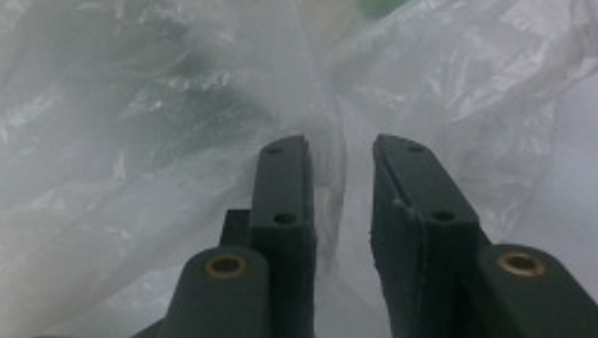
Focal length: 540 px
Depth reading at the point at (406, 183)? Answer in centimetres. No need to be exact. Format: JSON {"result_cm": 9}
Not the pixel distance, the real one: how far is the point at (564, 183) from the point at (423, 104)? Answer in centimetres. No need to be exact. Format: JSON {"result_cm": 7}
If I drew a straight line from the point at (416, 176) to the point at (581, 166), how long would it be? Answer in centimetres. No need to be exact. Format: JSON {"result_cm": 15}
